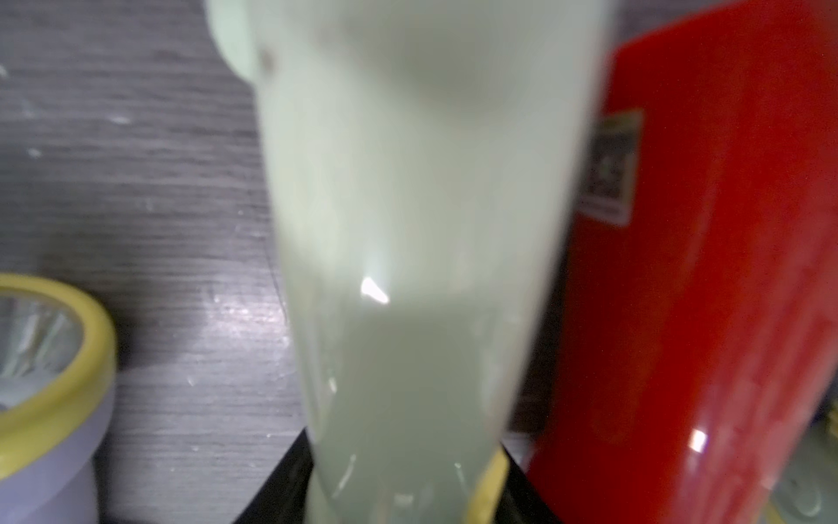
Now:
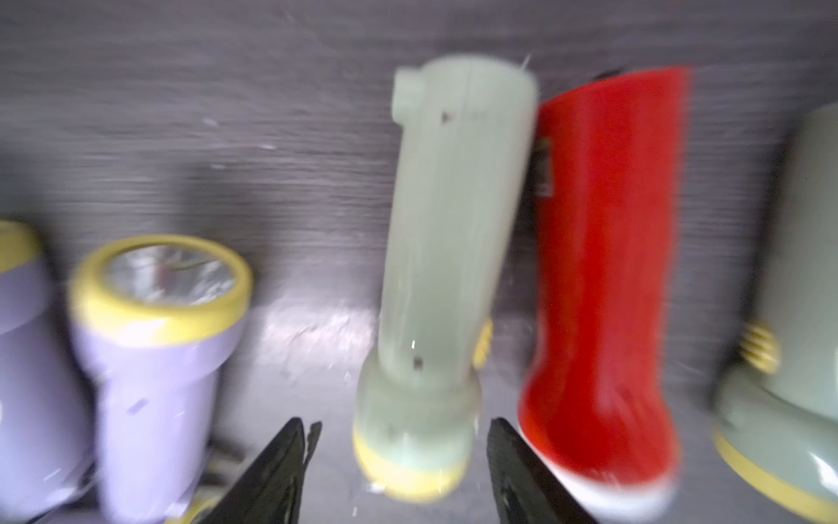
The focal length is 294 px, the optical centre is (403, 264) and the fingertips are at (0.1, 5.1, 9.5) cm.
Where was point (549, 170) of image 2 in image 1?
[629, 175]
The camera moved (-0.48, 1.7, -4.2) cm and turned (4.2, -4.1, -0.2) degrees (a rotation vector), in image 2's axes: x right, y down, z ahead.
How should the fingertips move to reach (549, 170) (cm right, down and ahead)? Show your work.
In image 1: (629, 175)
Lens distortion: small
Corrected for the turn = (629, 175) rotated by (-4.2, 4.1, 0.2) degrees = (660, 194)
Disparity in x = 660 − 549 = 111 px
Pixels from centre = 660 − 403 = 257 px
Depth = (focal length × move right − pixels from centre × move ahead) ÷ disparity = (294 × (-0.48) − 257 × (-4.2)) ÷ 111 = (-141.12 − (-1079.4)) ÷ 111 = 938.28 ÷ 111 = 8.5 cm
Right of the camera ≈ 4.2 cm
Down from the camera ≈ -2.5 cm
From the fingertips = (right, down, depth) − fingertips = (4.2, -2.5, 8.5) − (0.1, 5.1, 9.5) = (4.1, -7.6, -1.0) cm
Between the fingers? no
